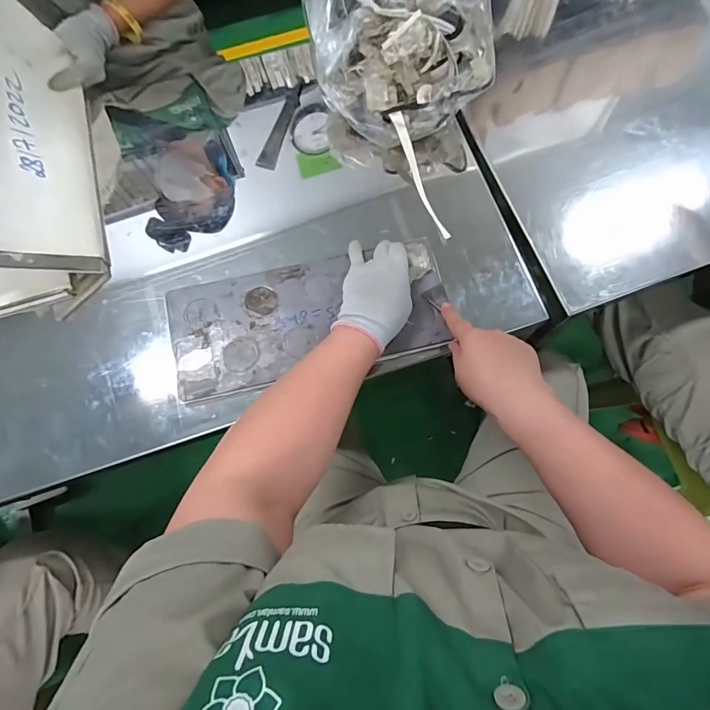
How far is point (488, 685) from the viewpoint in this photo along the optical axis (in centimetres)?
19.6

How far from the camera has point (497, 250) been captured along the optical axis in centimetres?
62.5

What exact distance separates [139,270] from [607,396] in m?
1.256

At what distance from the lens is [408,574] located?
10.03 inches

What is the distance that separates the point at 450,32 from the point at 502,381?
0.447 m

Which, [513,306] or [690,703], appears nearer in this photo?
[690,703]

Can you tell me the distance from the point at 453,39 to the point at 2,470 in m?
0.786

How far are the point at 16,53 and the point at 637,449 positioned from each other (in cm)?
141.0

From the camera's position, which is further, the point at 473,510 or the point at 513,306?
the point at 513,306

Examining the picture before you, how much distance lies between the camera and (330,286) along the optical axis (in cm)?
55.2

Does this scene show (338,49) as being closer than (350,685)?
No

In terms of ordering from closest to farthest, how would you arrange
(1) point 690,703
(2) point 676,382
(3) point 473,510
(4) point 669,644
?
(1) point 690,703 → (4) point 669,644 → (3) point 473,510 → (2) point 676,382

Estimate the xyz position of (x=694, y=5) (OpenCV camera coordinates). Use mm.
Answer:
(539, -548, 650)

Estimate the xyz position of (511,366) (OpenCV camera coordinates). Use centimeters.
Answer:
(15.8, 1.4, 40.4)

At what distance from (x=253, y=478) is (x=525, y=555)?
219 millimetres

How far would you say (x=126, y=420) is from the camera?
0.528 meters

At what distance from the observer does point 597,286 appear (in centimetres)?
53.7

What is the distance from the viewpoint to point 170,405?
525 mm

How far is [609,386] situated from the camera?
1103 mm

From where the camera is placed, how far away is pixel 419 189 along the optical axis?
598 millimetres

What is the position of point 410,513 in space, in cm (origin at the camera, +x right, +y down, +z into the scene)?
(6.2, 17.4, 43.6)

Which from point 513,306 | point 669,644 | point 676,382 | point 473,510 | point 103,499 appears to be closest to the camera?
point 669,644

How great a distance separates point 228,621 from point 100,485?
3.528 ft
